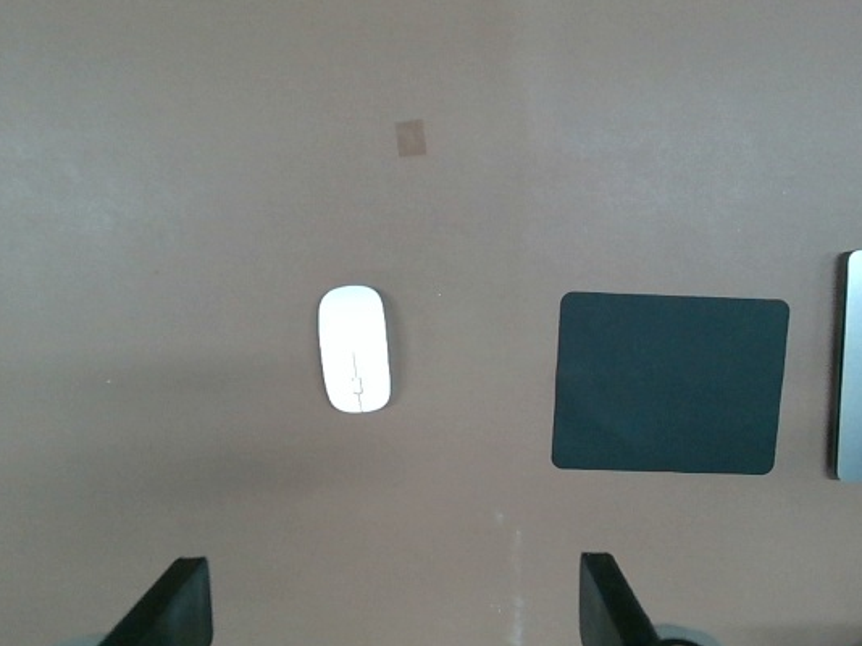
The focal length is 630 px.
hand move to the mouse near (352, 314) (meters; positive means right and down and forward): -0.065, -0.042, 0.391
